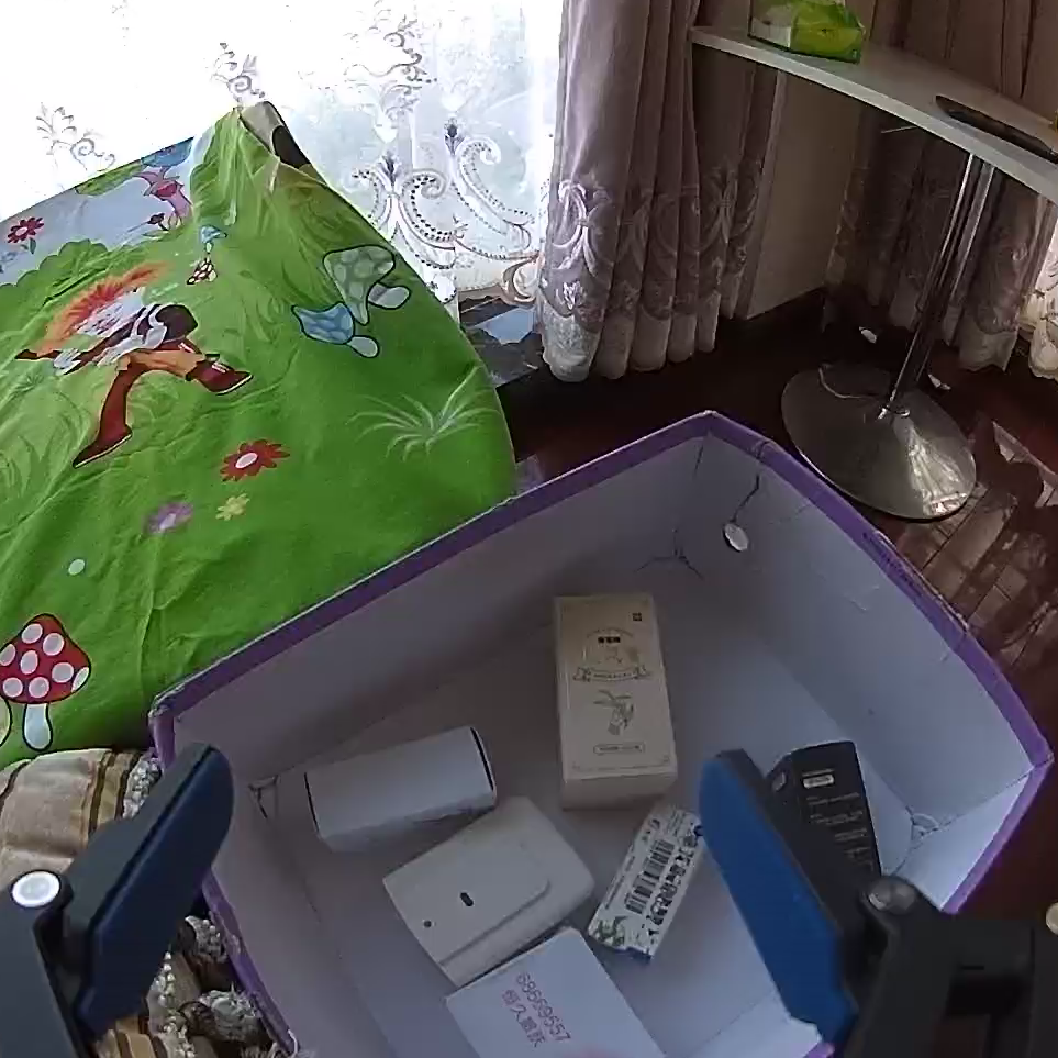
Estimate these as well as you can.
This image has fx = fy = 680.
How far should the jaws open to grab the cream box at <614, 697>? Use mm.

Approximately 53mm.

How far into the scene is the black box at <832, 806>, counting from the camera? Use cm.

Looks like 27.4cm.

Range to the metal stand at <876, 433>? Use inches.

Around 44.3in.

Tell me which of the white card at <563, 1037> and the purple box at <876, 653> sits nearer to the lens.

The nearer one is the white card.

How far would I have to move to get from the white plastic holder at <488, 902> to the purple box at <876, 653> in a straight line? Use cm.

22.4cm or so.

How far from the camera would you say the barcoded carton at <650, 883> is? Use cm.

Roughly 27.6cm.

